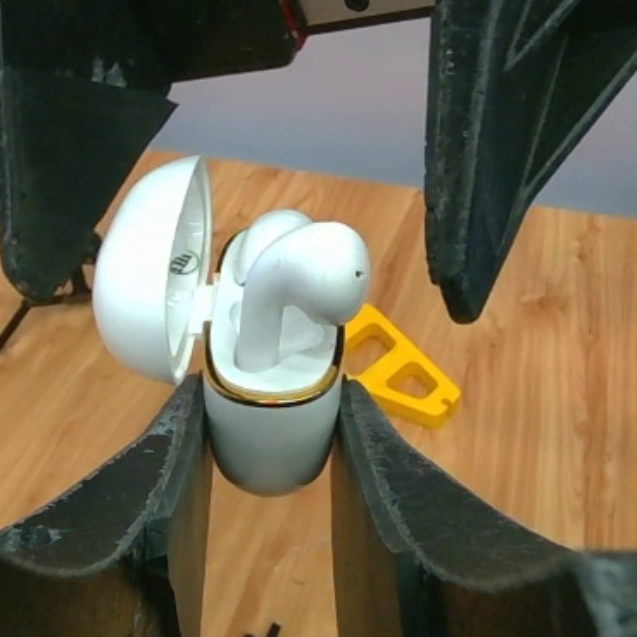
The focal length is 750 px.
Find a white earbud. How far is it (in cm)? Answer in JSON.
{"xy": [308, 275], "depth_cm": 10.3}
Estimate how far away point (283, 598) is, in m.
0.472
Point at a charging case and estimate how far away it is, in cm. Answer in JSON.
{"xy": [164, 306], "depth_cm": 10.7}
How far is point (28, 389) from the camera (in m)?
0.617
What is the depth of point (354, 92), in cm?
83.3
